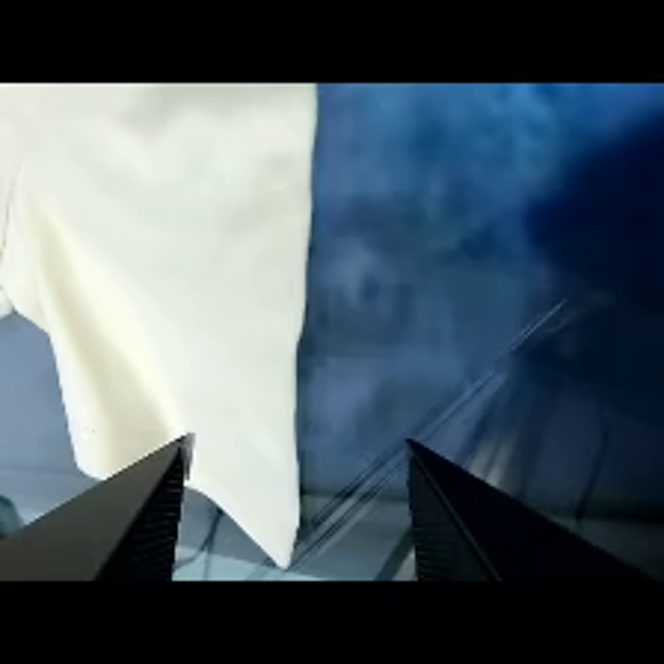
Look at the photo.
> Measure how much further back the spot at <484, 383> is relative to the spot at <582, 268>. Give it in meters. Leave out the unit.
0.031
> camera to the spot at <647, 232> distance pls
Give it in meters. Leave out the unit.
0.144
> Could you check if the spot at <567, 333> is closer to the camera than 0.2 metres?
Yes
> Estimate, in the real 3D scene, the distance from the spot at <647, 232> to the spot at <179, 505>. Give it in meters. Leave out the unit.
0.120
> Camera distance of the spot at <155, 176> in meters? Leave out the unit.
0.226
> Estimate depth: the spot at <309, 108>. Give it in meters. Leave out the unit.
0.175
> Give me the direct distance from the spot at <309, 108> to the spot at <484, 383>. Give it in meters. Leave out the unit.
0.087
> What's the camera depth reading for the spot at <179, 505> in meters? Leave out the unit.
0.161
